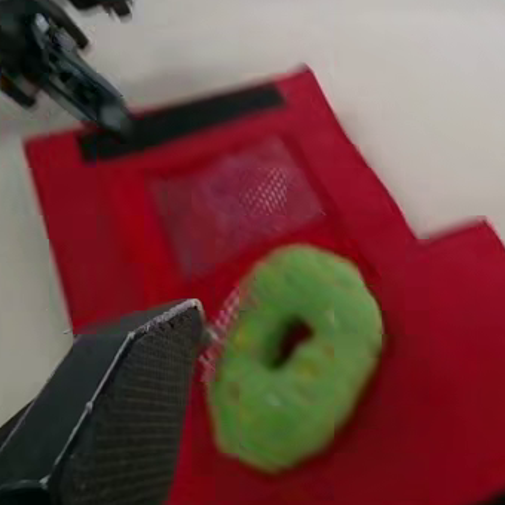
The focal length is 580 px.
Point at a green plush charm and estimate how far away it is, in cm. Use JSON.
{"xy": [306, 334], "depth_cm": 24.8}
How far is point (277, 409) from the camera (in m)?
0.215
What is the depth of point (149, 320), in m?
0.083
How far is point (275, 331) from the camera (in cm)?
24.4
